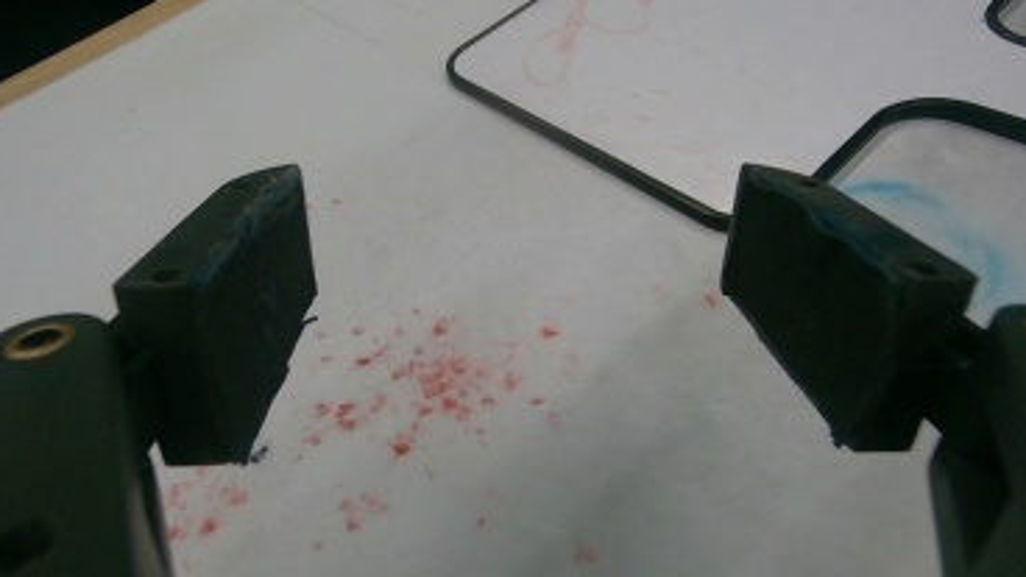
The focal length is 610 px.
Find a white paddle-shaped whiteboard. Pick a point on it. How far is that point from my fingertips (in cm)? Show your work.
Where the fingertips would meet: pixel (514, 216), depth ≈ 10.8 cm
White paddle-shaped whiteboard: pixel (706, 57), depth ≈ 22.9 cm
Ahead = object depth - fingertip depth = 22.9 - 10.8 = 12.1 cm
Right of the fingertips ≈ 7.8 cm
Down from the fingertips ≈ -6.6 cm
Distance = sqrt(ahead^2 + right^2 + down^2) = sqrt(12.1^2 + 7.8^2 + (-6.6)^2) = 15.8 cm
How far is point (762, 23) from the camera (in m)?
0.235
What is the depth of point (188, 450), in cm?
7.9
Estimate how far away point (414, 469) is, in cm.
15.4
